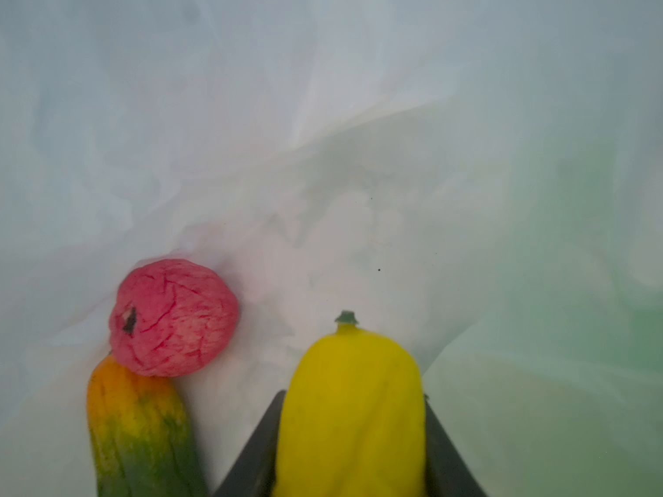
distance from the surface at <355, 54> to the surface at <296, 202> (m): 0.129
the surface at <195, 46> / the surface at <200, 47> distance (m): 0.008
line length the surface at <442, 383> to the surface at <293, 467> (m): 0.119
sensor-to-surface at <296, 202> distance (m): 0.223
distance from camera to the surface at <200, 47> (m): 0.308
